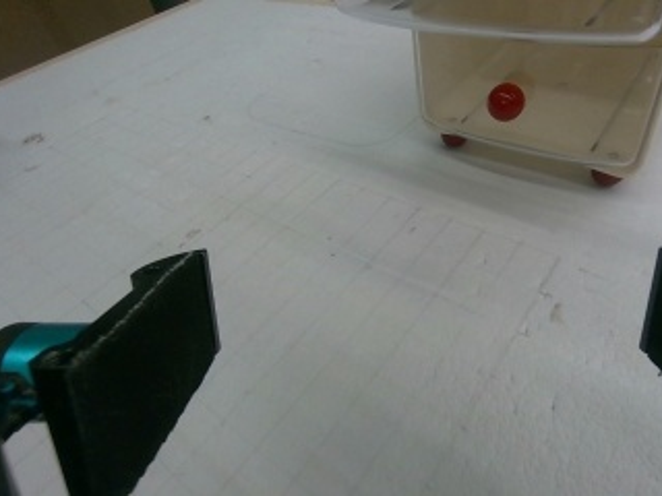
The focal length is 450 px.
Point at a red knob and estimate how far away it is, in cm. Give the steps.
Pixel: (505, 100)
Edges: (505, 81), (505, 120)
Span in the image = 120 − 81 = 39 px
Actual span ≈ 1.8 cm
Depth = focal length × actual span / span in the image = 450 × 1.8 / 39 = 20.8 cm
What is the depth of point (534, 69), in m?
0.212
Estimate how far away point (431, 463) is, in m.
0.151
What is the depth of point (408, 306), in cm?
20.0
